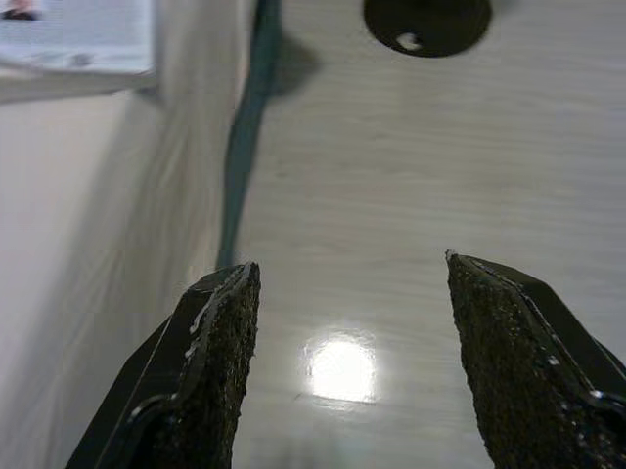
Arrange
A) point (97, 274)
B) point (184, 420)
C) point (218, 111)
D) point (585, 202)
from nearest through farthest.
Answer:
point (184, 420) < point (97, 274) < point (218, 111) < point (585, 202)

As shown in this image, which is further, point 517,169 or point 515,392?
point 517,169

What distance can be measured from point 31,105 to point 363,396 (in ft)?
1.949

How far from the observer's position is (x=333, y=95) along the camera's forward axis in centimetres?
91.8

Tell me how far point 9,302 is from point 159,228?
124 mm

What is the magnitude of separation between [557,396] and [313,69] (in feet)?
3.239

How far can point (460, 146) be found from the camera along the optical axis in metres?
0.861

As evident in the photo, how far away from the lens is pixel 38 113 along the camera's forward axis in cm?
31.6

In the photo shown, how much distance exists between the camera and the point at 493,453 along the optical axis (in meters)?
0.078

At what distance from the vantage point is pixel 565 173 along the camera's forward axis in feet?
2.743

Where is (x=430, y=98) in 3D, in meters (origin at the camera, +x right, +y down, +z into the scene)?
(0.262, -0.317, 0.908)

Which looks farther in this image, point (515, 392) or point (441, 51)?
point (441, 51)

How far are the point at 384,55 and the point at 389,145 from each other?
10.27 inches

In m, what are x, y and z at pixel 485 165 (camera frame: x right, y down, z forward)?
(0.360, -0.151, 0.845)

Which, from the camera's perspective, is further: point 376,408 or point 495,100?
point 495,100

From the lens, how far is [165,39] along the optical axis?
0.387 metres

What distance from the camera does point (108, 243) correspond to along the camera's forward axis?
295mm

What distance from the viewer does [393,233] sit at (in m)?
0.799

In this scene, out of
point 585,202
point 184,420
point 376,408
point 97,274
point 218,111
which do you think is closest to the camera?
point 184,420

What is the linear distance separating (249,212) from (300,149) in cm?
17.9

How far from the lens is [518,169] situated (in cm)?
84.0

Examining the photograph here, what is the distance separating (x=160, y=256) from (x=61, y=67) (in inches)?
7.08

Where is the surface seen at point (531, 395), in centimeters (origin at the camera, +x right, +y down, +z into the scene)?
(3.6, 2.7, 6.7)
